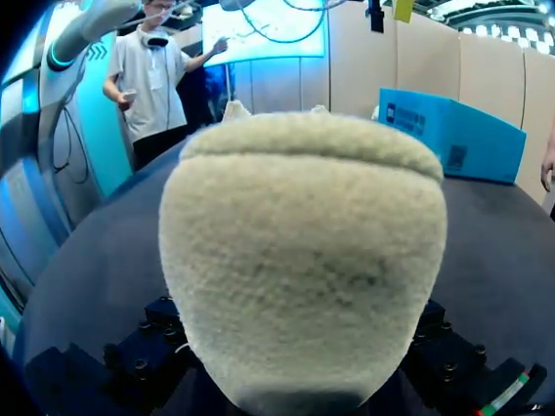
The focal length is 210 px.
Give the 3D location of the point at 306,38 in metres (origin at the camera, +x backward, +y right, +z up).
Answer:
(-1.256, 0.195, 1.398)

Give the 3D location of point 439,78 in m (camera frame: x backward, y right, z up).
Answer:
(-1.237, 1.533, 1.306)

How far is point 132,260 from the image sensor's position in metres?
0.17

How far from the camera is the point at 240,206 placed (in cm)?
4.0

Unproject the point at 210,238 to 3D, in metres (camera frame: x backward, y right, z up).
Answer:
(-0.042, -0.014, -0.006)

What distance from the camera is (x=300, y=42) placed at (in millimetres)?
1283

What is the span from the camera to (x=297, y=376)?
42mm

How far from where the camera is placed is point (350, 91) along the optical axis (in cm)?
160.1

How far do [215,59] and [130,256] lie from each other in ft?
6.06

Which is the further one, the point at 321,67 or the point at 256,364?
the point at 321,67

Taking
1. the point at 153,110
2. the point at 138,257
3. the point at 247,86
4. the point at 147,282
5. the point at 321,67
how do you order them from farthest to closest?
the point at 247,86 → the point at 321,67 → the point at 153,110 → the point at 138,257 → the point at 147,282

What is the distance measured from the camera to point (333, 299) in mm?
39

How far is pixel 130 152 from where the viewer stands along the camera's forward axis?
1.76 metres

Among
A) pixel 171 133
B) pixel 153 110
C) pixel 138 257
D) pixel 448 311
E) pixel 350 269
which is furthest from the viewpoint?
pixel 171 133

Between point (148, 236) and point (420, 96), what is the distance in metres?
0.52

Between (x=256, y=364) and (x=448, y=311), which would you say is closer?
(x=256, y=364)

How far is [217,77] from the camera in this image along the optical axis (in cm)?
165.5

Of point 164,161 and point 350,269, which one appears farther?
point 164,161

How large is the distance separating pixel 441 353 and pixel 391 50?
7.098ft

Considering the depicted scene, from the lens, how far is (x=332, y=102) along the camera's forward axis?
1.70 m

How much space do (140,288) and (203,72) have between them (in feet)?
6.88

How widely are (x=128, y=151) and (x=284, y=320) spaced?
7.970ft

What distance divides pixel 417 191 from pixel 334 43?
2.03m
